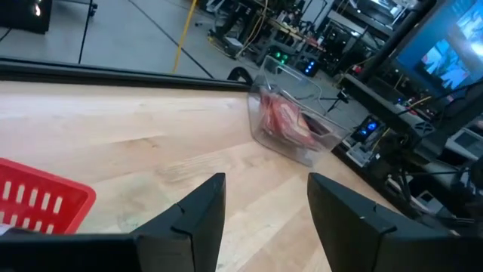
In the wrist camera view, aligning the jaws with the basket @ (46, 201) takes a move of 13.4 centimeters to the left and 3.4 centimeters down.
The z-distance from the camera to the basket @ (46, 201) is 15.2 centimeters.
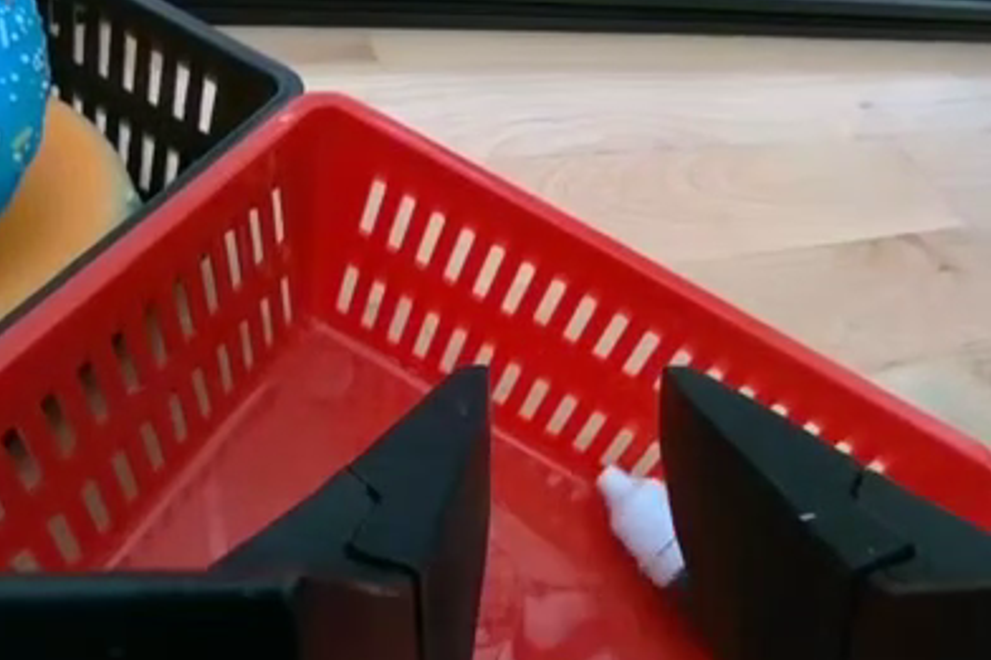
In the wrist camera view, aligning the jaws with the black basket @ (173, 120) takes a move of 8.3 centimeters to the left and 2.1 centimeters up.
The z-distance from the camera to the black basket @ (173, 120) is 18.3 centimeters.
